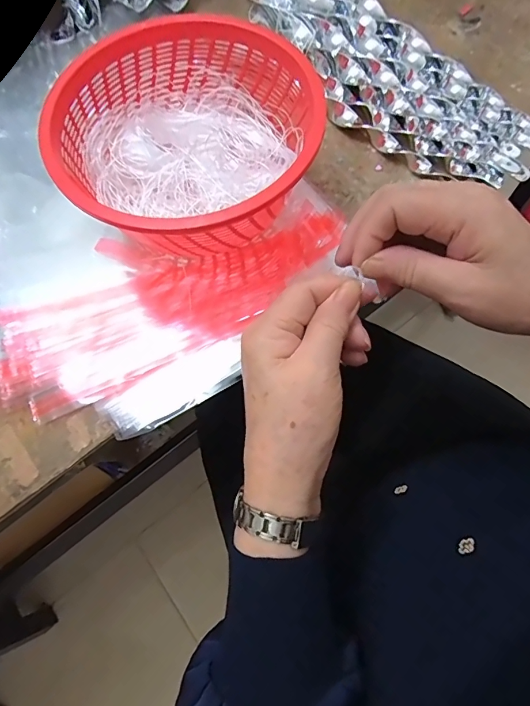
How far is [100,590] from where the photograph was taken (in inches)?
45.81

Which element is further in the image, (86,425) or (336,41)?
(336,41)

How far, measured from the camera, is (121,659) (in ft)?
3.54

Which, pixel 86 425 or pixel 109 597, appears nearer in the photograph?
pixel 86 425

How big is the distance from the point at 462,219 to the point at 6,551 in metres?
0.94

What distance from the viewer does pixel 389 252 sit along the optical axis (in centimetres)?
23.0

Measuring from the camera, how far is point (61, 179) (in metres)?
0.26

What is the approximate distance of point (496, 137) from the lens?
13.50 inches

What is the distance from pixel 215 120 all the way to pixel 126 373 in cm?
21.4

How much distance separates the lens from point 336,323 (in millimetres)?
226

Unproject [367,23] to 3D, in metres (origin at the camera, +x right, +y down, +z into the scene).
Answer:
(0.094, -0.300, 0.379)

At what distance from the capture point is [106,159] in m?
0.31

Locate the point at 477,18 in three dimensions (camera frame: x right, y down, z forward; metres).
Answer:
(0.208, -0.327, 0.407)

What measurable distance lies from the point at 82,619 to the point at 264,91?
1.26m

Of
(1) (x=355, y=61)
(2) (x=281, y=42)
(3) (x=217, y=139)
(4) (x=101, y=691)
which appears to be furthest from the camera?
(4) (x=101, y=691)

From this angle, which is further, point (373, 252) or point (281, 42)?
point (281, 42)

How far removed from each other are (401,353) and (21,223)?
13.81 inches

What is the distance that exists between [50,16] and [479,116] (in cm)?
44.8

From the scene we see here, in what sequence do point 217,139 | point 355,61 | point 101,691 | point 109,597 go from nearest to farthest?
1. point 217,139
2. point 355,61
3. point 101,691
4. point 109,597

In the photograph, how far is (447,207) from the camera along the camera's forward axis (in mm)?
206

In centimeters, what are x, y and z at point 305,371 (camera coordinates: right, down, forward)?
(2.1, 0.9, 21.2)

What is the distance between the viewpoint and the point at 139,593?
1.23 meters

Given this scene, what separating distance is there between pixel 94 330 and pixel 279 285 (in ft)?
0.46
